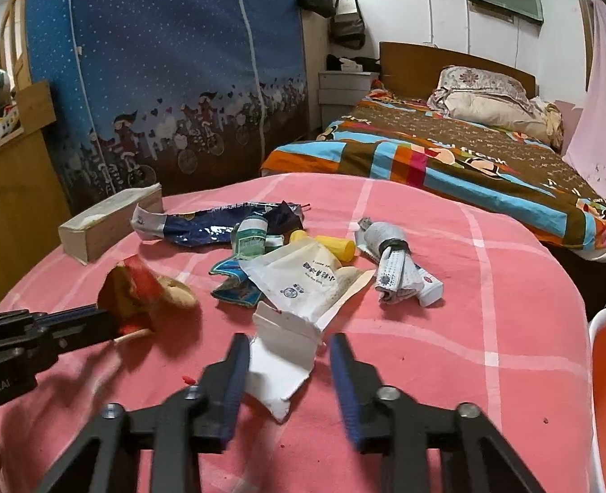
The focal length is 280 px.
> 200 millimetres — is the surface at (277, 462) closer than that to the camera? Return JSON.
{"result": true}
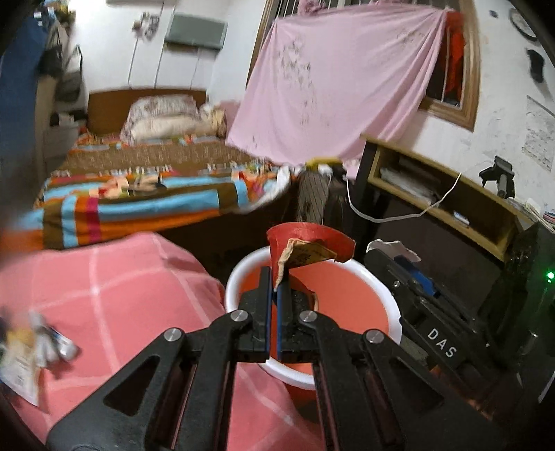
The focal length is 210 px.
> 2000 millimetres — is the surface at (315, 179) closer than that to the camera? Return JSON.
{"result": true}
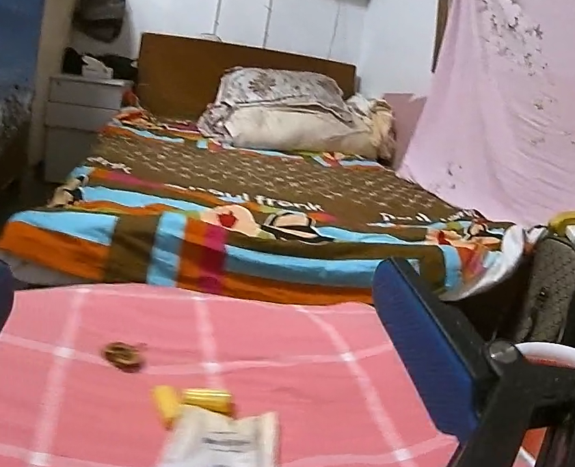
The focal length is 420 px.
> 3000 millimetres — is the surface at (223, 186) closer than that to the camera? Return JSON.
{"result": true}
